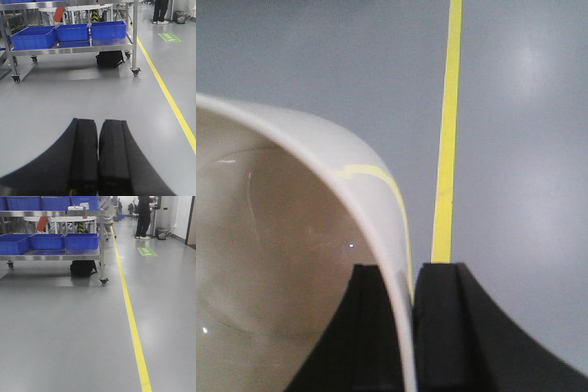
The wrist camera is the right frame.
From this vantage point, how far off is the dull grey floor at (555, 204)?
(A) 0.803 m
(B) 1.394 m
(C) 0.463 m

B

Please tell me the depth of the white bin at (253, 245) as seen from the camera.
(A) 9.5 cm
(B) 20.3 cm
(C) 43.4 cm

B

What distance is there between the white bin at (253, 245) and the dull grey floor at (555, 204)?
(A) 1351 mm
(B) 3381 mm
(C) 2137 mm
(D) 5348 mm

A

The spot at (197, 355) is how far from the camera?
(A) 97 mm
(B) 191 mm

B

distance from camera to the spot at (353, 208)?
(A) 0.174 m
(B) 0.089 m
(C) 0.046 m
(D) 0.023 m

B

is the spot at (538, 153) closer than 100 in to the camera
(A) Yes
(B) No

A

